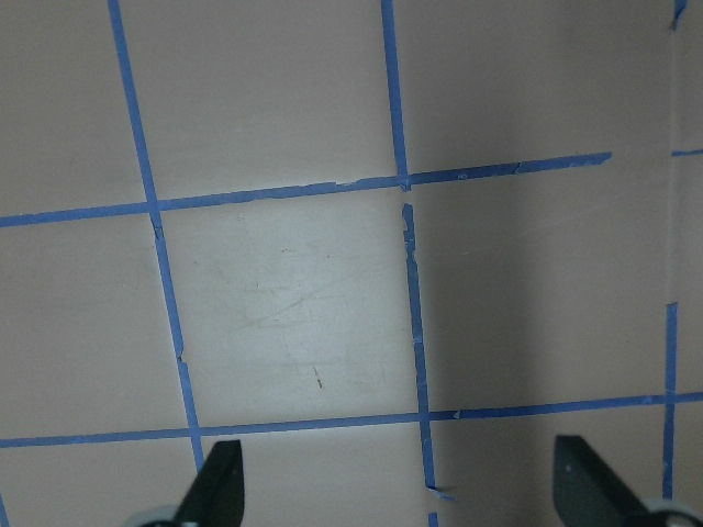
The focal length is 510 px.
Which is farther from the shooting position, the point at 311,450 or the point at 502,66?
the point at 311,450

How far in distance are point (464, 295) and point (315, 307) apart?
0.14 metres

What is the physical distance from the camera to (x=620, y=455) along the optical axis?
52.0 cm

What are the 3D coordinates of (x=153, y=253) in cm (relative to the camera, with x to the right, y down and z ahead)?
(-19.7, -0.9, 48.9)

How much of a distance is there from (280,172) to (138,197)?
13.5 cm

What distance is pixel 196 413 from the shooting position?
0.53 m

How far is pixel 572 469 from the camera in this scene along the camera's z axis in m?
0.13

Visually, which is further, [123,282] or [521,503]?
[521,503]

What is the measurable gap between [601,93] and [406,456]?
389 mm

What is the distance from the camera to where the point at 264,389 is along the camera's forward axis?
0.52m

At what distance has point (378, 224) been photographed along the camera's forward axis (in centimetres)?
47.3

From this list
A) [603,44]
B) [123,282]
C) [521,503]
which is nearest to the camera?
[603,44]

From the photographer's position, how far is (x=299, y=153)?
0.46 metres

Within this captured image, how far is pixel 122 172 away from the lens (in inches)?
18.56

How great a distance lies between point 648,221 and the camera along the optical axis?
46.1 centimetres

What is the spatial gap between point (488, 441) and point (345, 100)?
361 millimetres

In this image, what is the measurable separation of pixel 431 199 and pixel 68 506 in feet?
1.69

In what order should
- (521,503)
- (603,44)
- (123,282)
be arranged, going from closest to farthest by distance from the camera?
(603,44)
(123,282)
(521,503)

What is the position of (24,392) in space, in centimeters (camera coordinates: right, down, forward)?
(-34.8, 13.5, 53.1)

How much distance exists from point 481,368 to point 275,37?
0.36 metres

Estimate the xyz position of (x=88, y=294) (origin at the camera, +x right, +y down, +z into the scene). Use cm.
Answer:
(-26.6, 3.2, 50.3)

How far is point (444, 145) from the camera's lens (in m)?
0.45

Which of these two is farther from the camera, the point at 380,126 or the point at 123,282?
the point at 123,282
